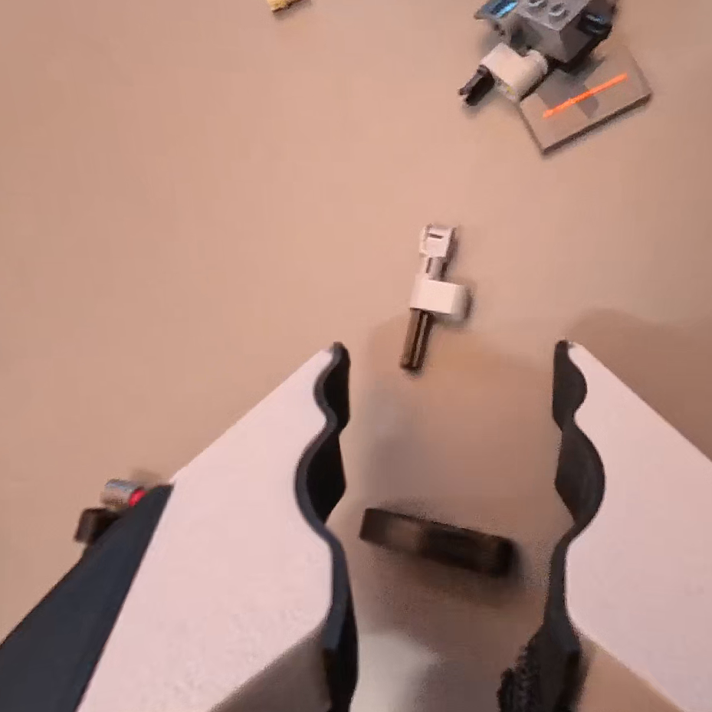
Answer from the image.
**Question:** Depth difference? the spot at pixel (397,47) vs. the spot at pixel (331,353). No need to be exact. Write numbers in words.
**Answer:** Six centimetres

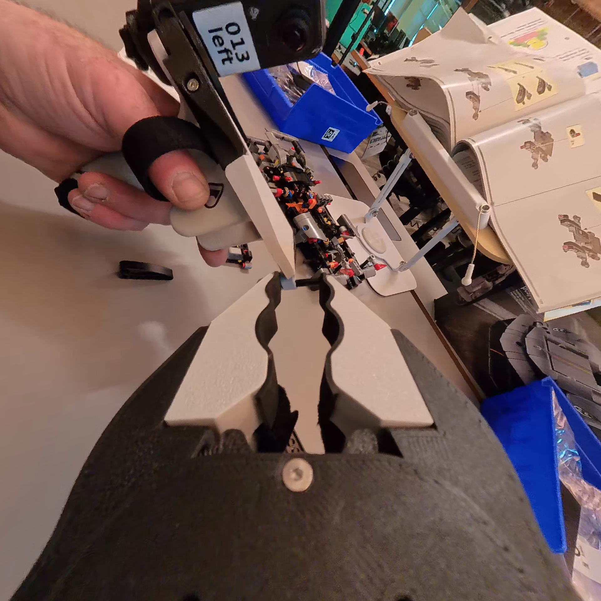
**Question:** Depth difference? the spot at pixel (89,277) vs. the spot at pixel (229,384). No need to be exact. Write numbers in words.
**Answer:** Twelve centimetres

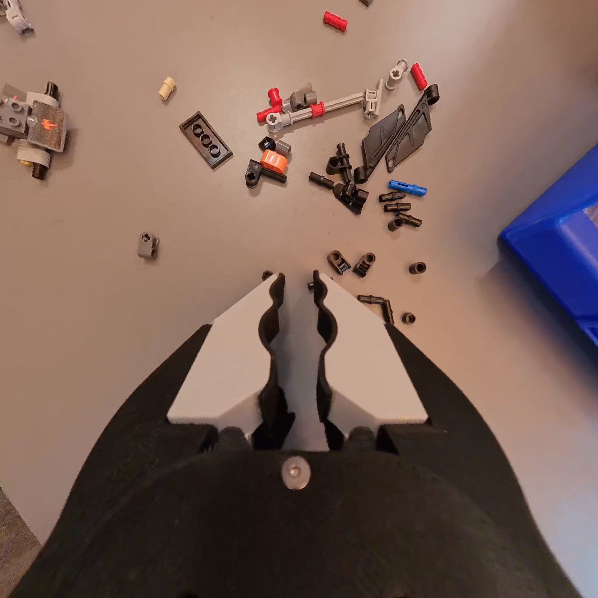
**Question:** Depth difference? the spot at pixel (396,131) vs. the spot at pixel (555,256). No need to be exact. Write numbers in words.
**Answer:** Four centimetres

